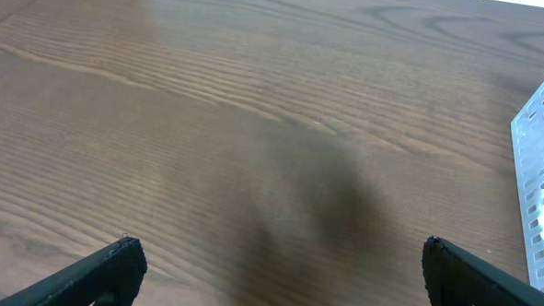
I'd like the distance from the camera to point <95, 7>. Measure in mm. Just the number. 467
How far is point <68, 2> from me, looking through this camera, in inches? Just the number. 18.7
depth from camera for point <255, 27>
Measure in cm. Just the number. 43.1
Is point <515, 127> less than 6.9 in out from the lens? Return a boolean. false
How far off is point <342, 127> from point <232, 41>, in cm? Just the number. 20.4
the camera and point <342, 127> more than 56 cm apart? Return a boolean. false
